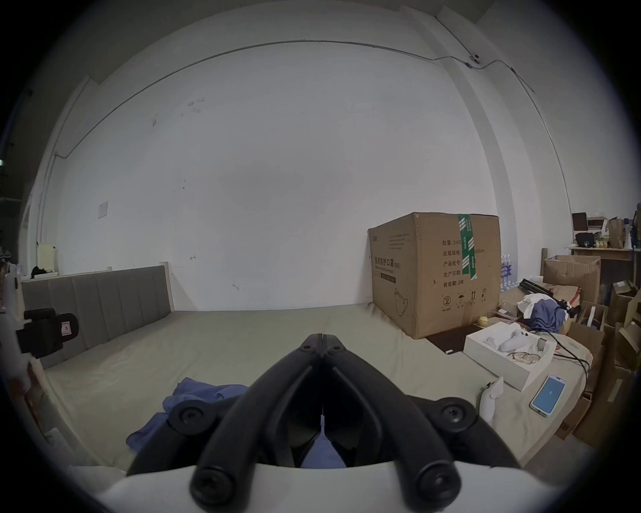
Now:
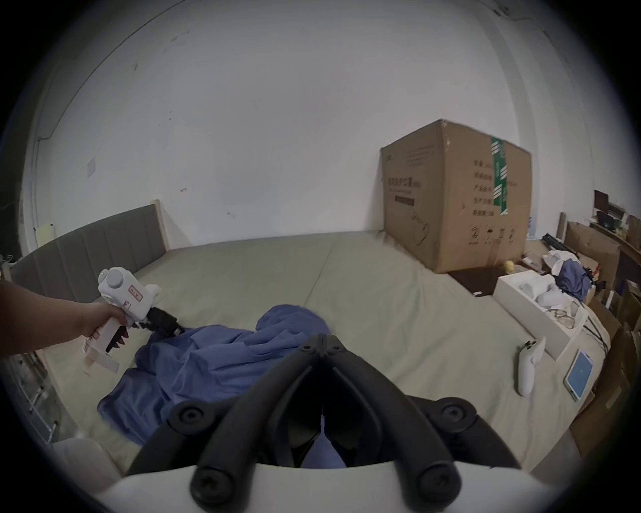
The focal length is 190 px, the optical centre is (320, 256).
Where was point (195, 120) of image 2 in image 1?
[206, 194]
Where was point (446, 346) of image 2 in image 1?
[418, 394]
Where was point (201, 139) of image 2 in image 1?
[211, 213]
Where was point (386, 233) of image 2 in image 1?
[374, 305]
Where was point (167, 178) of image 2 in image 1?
[177, 244]
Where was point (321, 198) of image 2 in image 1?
[316, 276]
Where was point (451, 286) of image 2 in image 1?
[427, 348]
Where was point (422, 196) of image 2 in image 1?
[401, 276]
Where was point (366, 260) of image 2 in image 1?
[356, 332]
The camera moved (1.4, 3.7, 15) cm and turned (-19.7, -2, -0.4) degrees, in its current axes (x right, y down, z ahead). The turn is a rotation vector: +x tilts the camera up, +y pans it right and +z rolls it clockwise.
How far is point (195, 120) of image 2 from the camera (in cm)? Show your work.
Same point in image 1: (206, 194)
Lens distortion: too large to triangulate
Depth by eye ≈ 82.7 cm
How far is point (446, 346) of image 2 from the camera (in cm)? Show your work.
Same point in image 1: (418, 394)
Lens distortion: too large to triangulate
Depth by eye ≈ 28.0 cm
